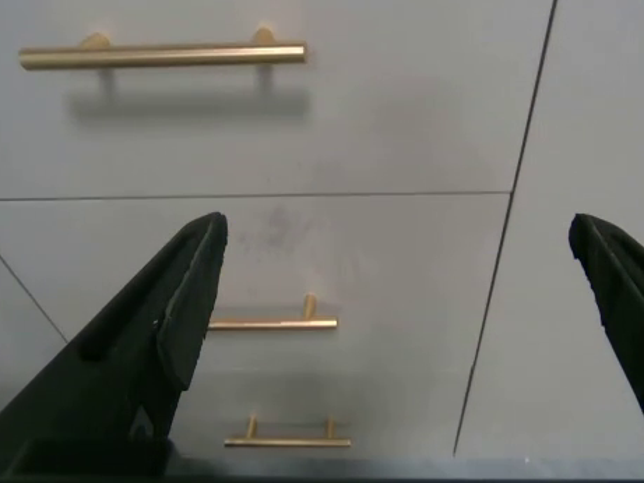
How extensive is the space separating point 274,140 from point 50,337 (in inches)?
13.10

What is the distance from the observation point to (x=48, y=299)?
0.44 m

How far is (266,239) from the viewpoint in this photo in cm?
38.4

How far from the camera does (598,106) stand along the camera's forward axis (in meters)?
0.29

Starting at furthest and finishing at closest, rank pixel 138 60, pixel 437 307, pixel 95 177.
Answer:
pixel 437 307
pixel 95 177
pixel 138 60

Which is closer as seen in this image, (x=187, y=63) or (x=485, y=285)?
(x=187, y=63)

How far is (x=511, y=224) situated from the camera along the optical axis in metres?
0.37

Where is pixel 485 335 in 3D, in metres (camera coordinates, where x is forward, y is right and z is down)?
(0.483, 0.178, 0.103)

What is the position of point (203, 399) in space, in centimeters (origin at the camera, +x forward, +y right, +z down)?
(57.7, -14.3, 19.4)

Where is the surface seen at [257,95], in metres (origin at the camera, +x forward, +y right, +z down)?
(0.294, -0.040, -0.093)

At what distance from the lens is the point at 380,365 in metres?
0.52

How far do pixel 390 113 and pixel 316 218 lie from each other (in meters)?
0.11

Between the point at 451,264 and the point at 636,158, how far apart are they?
0.17 m

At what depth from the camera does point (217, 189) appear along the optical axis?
348mm

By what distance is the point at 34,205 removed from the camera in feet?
1.19

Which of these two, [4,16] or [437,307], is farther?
[437,307]

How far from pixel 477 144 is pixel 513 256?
130 millimetres

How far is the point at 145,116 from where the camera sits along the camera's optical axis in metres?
0.31

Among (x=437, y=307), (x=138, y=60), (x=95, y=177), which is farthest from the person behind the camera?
(x=437, y=307)

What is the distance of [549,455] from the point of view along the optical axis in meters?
0.68

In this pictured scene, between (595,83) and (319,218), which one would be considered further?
(319,218)

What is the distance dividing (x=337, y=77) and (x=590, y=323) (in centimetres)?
37.7

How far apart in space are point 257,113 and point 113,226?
0.519ft
